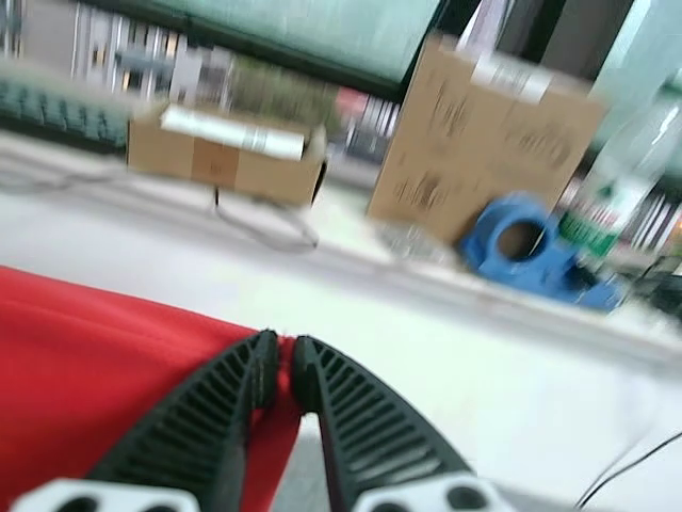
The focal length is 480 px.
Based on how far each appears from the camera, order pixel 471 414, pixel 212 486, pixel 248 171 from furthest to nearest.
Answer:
pixel 471 414 → pixel 248 171 → pixel 212 486

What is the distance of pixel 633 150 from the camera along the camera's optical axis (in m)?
0.532

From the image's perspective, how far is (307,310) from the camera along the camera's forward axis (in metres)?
0.550

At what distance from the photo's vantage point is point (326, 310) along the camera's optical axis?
0.549 m

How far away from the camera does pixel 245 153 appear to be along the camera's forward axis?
1.639 ft

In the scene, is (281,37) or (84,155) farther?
(281,37)

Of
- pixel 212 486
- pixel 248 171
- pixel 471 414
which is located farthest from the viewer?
pixel 471 414

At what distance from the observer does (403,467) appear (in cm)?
8.3

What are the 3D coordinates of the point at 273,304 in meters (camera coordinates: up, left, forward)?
(-0.062, 0.071, 0.548)

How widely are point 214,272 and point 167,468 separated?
46.7cm

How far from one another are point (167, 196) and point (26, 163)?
0.142 m

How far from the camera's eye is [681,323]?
630 mm

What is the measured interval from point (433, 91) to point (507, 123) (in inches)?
3.38

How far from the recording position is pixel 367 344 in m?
0.566

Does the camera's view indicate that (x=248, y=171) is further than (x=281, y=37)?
No

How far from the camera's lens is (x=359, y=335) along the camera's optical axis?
22.10 inches

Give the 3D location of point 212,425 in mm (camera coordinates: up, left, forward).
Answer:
(-33, 23, 92)

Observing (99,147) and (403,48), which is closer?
(99,147)

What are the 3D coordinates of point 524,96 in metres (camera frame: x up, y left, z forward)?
(0.155, -0.192, 0.493)

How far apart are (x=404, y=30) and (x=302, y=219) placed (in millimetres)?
324

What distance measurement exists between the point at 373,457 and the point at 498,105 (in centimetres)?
47.8

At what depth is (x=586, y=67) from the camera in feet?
2.070
